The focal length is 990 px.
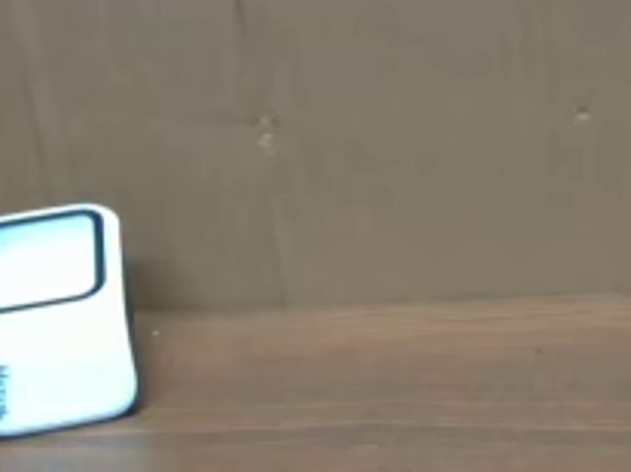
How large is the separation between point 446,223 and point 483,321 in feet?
0.218

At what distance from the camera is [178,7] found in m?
0.610

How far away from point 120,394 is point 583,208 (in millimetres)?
295

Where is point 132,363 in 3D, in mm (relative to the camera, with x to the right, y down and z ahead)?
(-98, 70, 535)

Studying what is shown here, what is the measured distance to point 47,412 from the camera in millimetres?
531

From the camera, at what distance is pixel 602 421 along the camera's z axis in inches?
18.70

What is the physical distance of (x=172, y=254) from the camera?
0.669 m

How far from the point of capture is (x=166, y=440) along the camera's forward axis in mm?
514

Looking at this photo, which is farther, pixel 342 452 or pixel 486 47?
pixel 486 47

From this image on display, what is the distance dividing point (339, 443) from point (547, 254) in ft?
0.671

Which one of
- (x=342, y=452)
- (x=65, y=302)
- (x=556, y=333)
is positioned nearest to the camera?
(x=342, y=452)

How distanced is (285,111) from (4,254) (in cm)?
18.6

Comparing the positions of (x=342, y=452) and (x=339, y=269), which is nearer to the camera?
(x=342, y=452)

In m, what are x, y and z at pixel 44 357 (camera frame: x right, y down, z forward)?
(-0.141, 0.065, 0.522)

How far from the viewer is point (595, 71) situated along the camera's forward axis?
57.1cm

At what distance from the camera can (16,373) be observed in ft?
1.715

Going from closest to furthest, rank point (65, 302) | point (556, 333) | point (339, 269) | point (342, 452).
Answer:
1. point (342, 452)
2. point (65, 302)
3. point (556, 333)
4. point (339, 269)

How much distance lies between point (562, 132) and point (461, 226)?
0.277 ft

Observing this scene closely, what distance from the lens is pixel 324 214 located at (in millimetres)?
637

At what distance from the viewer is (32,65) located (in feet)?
2.108

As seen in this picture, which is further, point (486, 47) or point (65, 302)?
point (486, 47)

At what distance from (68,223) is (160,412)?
13.0 cm

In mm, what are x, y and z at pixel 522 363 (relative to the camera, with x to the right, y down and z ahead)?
(116, 71, 541)
